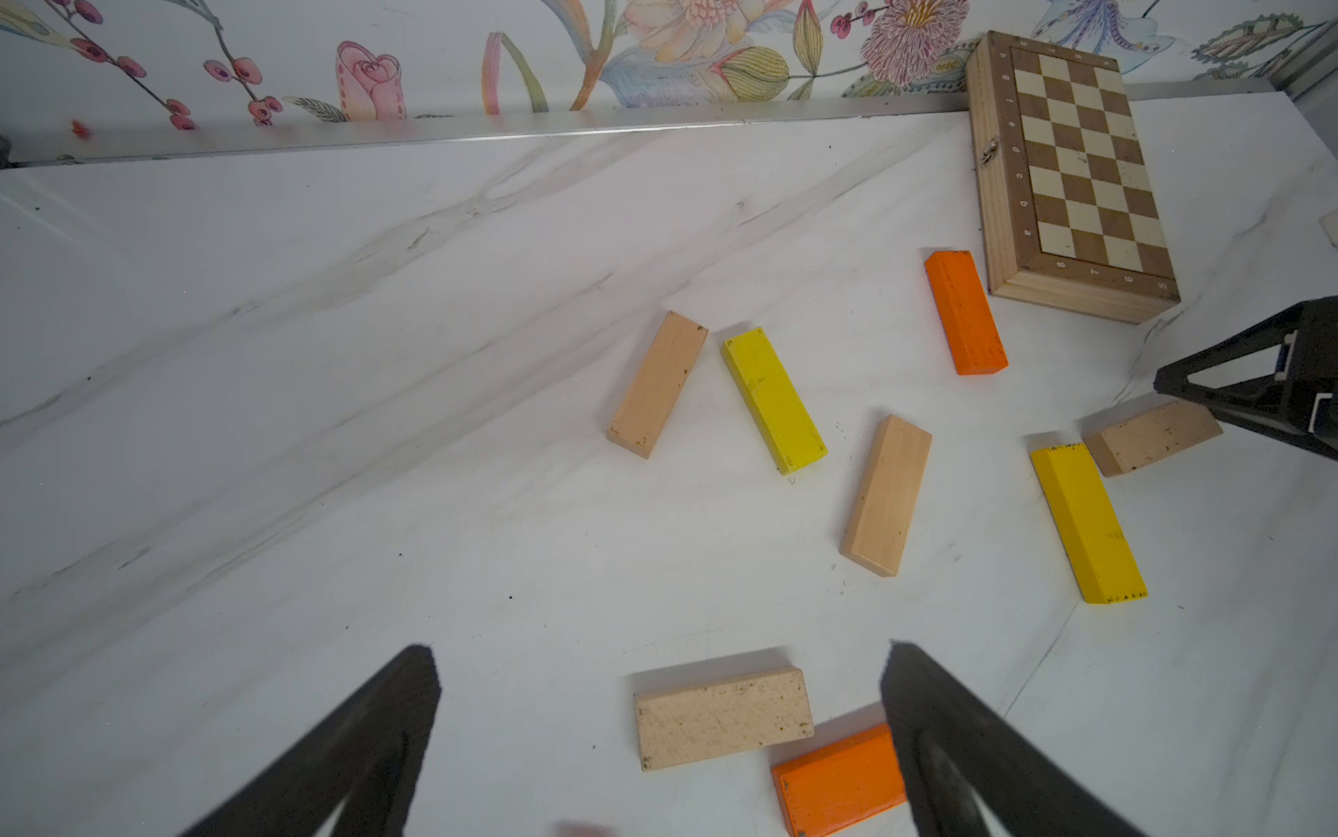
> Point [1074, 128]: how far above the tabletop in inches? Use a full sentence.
Point [1074, 128] is 1.2 inches above the tabletop.
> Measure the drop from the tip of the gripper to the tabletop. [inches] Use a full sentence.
The fingertips are 6.9 inches off the tabletop.
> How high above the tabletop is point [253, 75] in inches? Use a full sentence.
Measured up from the tabletop, point [253, 75] is at 0.6 inches.
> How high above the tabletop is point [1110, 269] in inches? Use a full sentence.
Point [1110, 269] is 1.2 inches above the tabletop.
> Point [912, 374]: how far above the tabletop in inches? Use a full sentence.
Measured up from the tabletop, point [912, 374] is at 0.0 inches.
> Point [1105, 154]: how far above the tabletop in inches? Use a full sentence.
Relative to the tabletop, the height of point [1105, 154] is 1.2 inches.
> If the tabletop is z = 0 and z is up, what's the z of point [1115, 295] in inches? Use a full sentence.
Measured up from the tabletop, point [1115, 295] is at 1.0 inches.
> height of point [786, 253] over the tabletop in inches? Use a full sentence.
Measured up from the tabletop, point [786, 253] is at 0.0 inches.
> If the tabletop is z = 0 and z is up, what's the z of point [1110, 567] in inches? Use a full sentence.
Point [1110, 567] is 0.6 inches above the tabletop.
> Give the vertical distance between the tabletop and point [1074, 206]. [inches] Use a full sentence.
Relative to the tabletop, the height of point [1074, 206] is 1.2 inches.
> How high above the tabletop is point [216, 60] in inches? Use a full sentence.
Measured up from the tabletop, point [216, 60] is at 1.1 inches.
